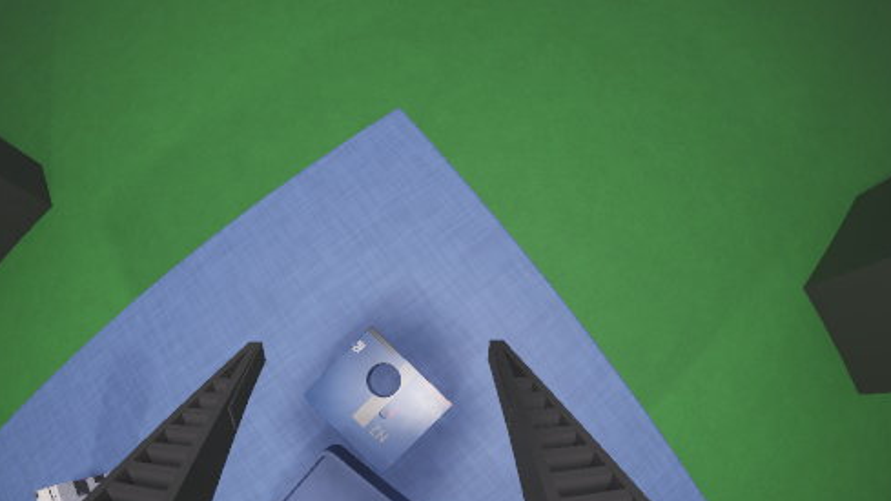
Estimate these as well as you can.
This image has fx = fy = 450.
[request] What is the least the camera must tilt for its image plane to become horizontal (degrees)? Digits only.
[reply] 16
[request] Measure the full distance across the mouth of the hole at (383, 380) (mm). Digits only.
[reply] 26
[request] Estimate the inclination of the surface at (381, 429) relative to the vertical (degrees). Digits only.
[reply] 90
